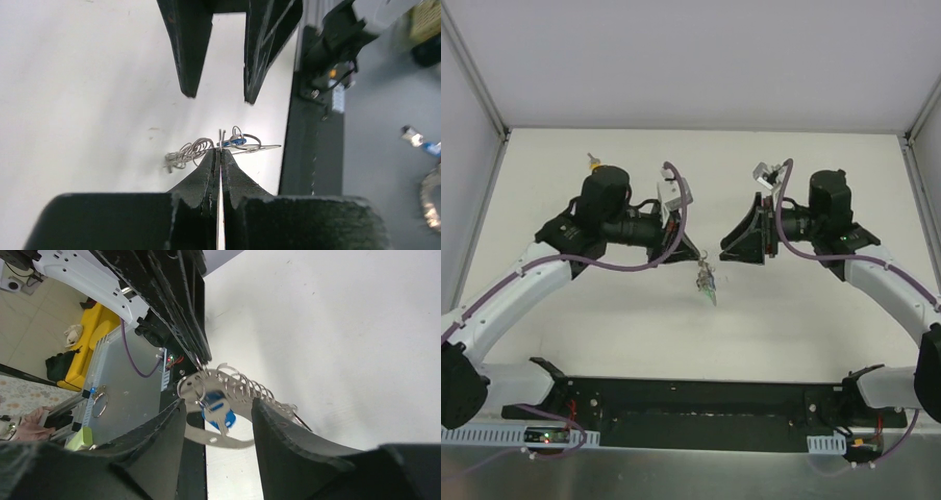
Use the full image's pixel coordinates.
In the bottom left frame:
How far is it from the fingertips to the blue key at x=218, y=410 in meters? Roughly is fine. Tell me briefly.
roughly 0.04 m
